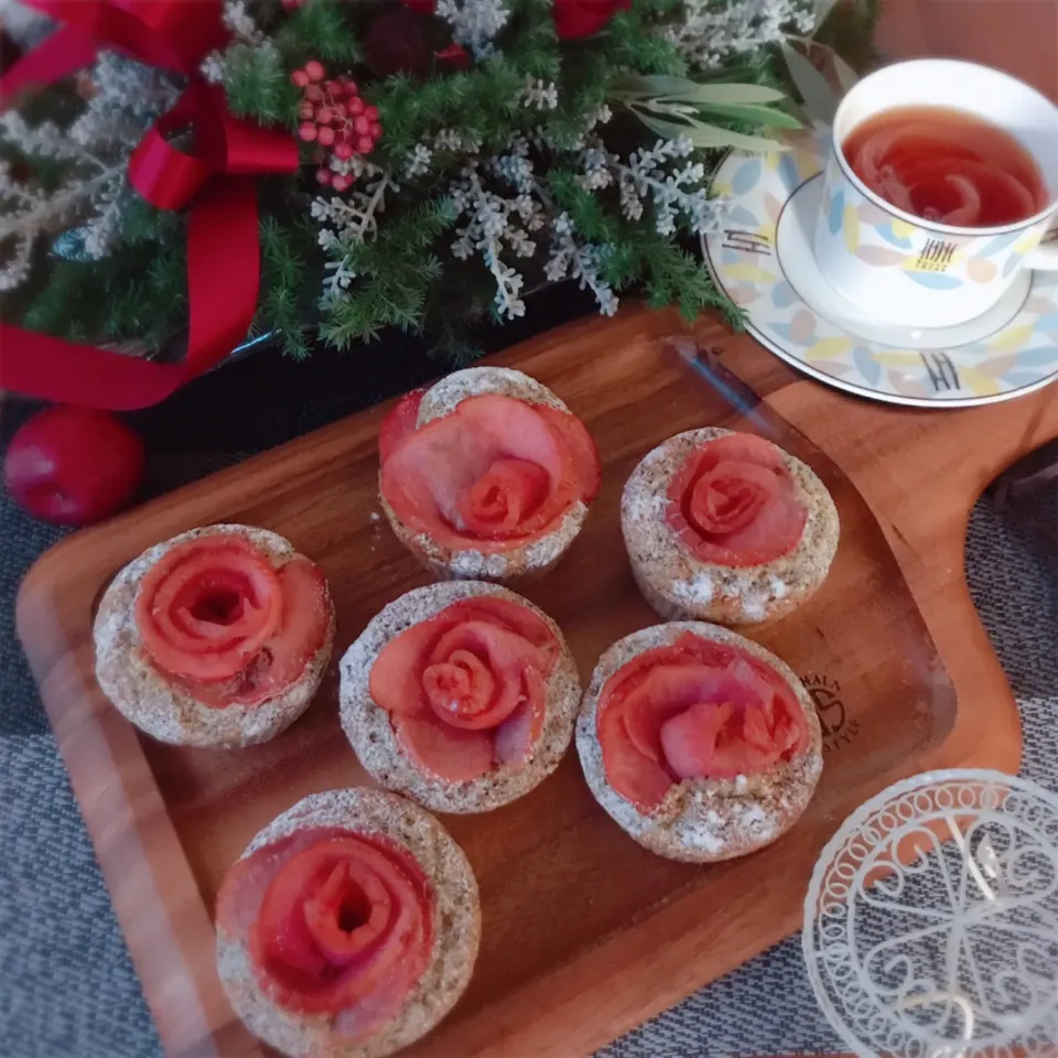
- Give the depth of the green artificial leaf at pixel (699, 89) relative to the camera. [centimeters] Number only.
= 58.0
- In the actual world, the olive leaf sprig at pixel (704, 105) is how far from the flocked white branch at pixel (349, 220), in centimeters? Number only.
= 13.7
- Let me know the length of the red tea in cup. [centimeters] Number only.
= 7.5
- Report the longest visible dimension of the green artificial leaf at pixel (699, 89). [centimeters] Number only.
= 5.9
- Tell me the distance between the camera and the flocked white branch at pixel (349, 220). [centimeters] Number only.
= 55.5
